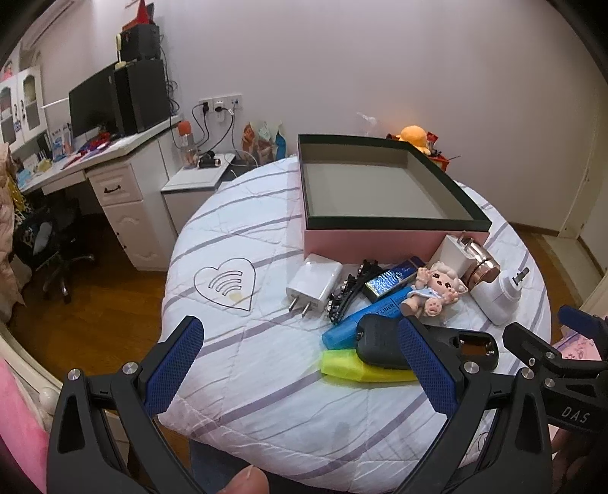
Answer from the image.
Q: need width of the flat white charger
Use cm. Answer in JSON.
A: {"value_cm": 3.8}
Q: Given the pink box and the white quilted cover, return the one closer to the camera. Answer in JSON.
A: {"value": "white quilted cover"}
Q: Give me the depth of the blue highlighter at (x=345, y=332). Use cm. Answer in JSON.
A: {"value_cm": 17.5}
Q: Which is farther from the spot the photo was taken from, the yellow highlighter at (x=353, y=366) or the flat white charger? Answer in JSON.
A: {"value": "flat white charger"}
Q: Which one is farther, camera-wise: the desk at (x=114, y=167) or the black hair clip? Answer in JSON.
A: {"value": "desk"}
